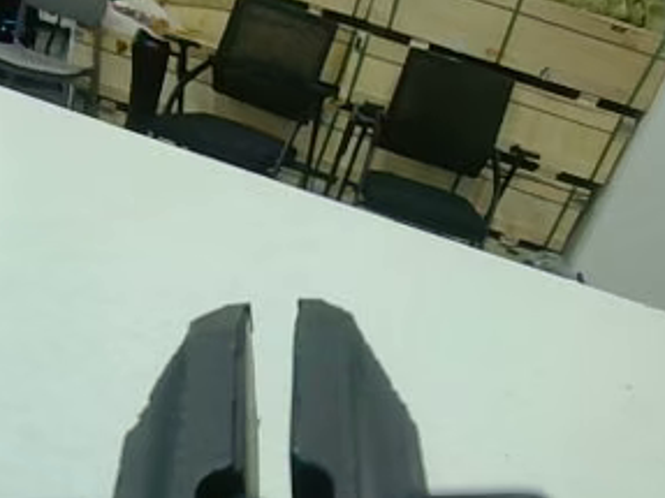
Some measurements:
d(the spot at pixel (636, 184), the spot at pixel (22, 457)) (meters) ... 2.63
the spot at pixel (466, 318) depth value (meters) ... 0.48
the spot at pixel (473, 59) behind the spot at pixel (8, 385) (depth) (meters) ... 2.46
the spot at pixel (165, 49) depth value (meters) ... 2.30
farther target (the spot at pixel (399, 91), the spot at pixel (22, 457)) ... spot at pixel (399, 91)
camera depth of the spot at pixel (636, 184) (meters) ... 2.56
true distance the spot at pixel (473, 59) to the spot at pixel (466, 318) (meters) ... 2.39
straight-line distance the spot at pixel (399, 91) to the spot at pixel (165, 49) (meters) ... 0.82
